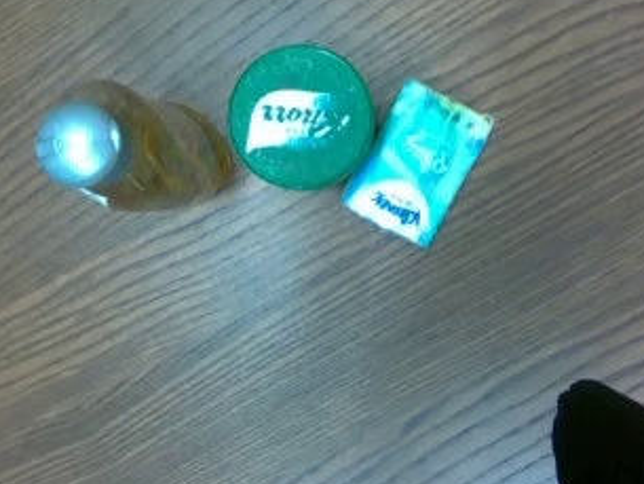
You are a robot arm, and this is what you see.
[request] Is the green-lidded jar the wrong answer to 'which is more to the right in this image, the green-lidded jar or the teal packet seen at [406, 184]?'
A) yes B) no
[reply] A) yes
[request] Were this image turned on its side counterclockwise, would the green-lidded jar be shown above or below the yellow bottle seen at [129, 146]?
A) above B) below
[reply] A) above
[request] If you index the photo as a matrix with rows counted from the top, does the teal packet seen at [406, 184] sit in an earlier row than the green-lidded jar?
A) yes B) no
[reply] B) no
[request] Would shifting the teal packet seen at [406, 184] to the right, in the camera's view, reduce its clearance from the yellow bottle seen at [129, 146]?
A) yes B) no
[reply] B) no
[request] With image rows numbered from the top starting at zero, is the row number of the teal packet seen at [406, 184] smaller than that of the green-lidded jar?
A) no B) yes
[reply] A) no
